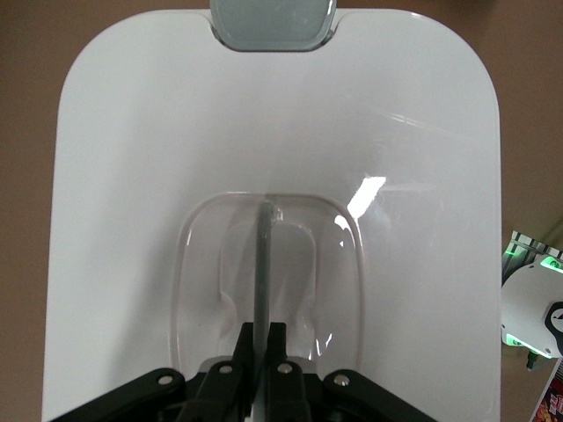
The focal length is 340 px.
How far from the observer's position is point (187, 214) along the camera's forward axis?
186 mm

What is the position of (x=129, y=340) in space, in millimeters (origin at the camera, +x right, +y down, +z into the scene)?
(-81, 66, 177)

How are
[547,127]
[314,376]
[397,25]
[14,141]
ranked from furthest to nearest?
[547,127]
[14,141]
[397,25]
[314,376]

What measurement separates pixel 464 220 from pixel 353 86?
0.09 metres

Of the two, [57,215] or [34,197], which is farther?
[34,197]

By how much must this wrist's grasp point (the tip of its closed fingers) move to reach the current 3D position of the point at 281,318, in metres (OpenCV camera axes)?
(0.009, -0.005, 0.022)

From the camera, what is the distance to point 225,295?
0.622 ft

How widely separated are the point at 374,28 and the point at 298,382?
0.527 feet

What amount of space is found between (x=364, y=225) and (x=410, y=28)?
0.326 ft

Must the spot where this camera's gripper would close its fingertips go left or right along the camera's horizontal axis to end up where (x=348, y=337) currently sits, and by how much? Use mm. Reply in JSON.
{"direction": "right", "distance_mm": 45}

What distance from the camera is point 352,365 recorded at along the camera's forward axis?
0.18 m

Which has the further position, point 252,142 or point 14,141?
point 14,141

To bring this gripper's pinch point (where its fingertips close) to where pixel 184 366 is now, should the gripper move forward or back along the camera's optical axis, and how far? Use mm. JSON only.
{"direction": "forward", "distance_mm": 22}

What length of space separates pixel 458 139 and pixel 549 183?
1.895 feet

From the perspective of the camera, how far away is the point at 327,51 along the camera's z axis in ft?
0.56

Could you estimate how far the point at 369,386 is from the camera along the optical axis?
106 millimetres

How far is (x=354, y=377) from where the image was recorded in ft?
0.36

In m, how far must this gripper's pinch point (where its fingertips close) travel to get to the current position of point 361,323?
0.05

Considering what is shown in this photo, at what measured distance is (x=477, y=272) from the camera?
0.17m

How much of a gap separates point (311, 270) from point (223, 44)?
12.6 centimetres

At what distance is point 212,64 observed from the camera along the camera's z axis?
0.17 m

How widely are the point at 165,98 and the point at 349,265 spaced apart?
13.0cm

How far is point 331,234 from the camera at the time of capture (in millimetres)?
186

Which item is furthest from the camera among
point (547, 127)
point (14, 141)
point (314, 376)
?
point (547, 127)

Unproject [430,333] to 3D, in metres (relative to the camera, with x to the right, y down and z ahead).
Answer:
(0.074, 0.060, 0.172)

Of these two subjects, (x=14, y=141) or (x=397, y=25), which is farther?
(x=14, y=141)

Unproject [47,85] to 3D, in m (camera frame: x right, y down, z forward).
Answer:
(-0.273, -0.149, 0.390)
